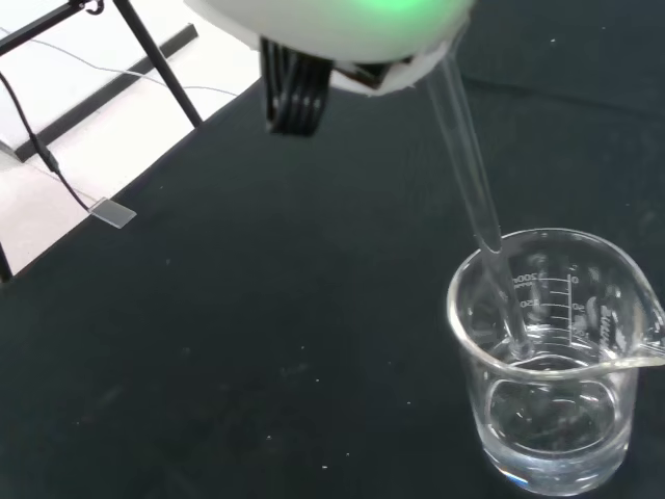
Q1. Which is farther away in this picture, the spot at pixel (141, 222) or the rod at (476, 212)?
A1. spot at pixel (141, 222)

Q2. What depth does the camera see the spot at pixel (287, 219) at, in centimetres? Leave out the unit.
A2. 43.6

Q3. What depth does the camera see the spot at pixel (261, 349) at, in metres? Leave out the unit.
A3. 0.365

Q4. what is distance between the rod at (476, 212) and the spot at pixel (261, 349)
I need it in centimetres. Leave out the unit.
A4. 15.5

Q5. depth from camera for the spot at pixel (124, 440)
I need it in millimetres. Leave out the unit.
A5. 347

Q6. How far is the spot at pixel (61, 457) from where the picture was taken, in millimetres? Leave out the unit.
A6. 351

